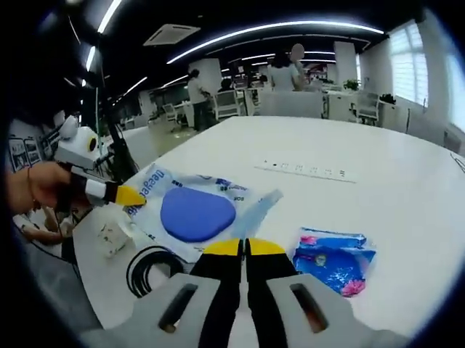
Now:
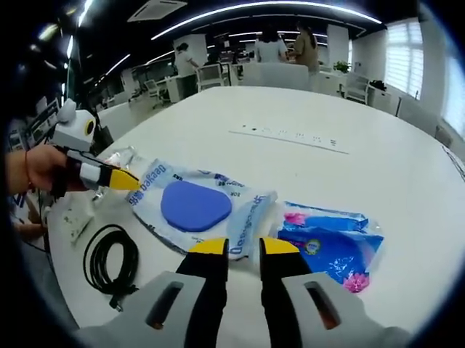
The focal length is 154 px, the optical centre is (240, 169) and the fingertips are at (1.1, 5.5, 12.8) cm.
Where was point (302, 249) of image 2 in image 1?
[313, 261]
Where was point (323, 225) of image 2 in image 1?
[328, 244]
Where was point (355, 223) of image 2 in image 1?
[356, 241]
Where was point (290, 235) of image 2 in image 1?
[304, 251]
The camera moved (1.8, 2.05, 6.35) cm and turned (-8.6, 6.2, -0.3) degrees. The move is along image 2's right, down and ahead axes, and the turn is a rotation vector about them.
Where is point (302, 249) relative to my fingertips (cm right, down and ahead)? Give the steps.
Same point in image 1: (313, 261)
Lens distortion: too large to triangulate
Depth ≈ 13.9 cm
Right of the camera ≈ 6.7 cm
Down from the camera ≈ 8.5 cm
From the fingertips = (right, down, depth) - fingertips = (6.7, 8.5, 13.9) - (1.1, 5.5, 12.8) = (5.6, 3.0, 1.1) cm
Between the fingers? no
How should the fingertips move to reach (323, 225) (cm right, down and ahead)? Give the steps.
Same point in image 1: (328, 244)
Lens distortion: too large to triangulate
Depth ≈ 15.6 cm
Right of the camera ≈ 10.1 cm
Down from the camera ≈ 6.8 cm
From the fingertips = (right, down, depth) - fingertips = (10.1, 6.8, 15.6) - (1.1, 5.5, 12.8) = (9.0, 1.3, 2.8) cm
Between the fingers? no
